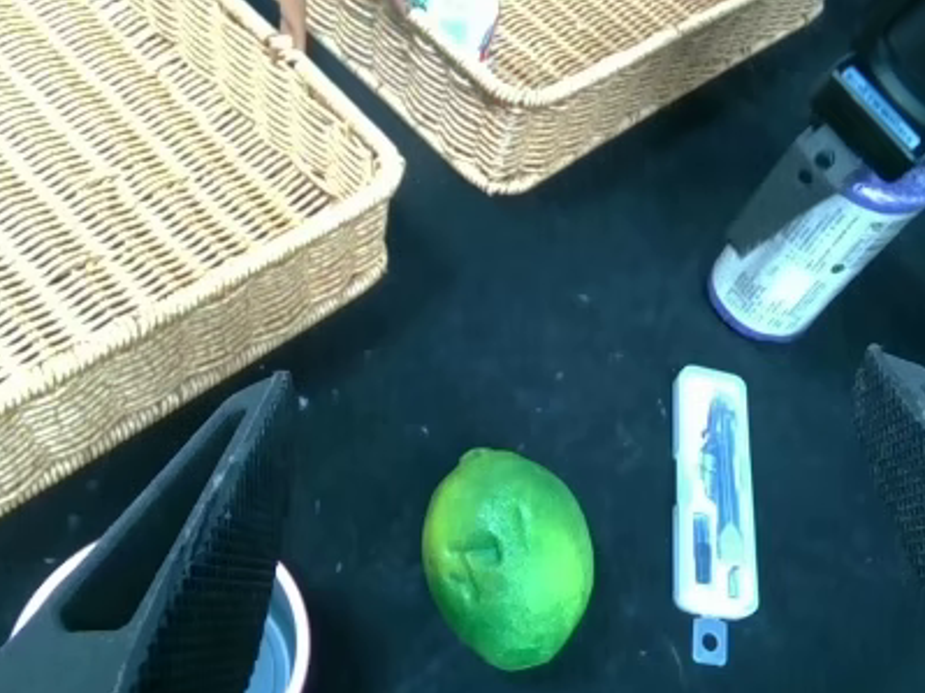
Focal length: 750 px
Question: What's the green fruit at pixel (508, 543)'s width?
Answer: 0.070 m.

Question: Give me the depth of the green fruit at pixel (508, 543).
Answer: 0.267 m.

